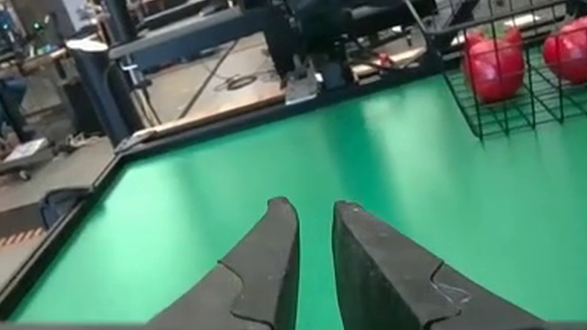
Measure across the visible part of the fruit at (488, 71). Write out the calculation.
True size: about 6.5 cm
Edges: (465, 71), (523, 71)
Size in the image = 523 - 465 = 58 px
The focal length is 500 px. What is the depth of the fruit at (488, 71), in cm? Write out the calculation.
Distance from the camera = focal length * true size / size in the image = 500 * 6.5 / 58 = 56.0 cm
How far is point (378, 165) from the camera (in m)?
0.545
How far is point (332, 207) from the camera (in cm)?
49.2
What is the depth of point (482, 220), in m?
0.384
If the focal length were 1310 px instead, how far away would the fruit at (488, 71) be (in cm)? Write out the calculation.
Distance from the camera = focal length * true size / size in the image = 1310 * 6.5 / 58 = 146.8 cm
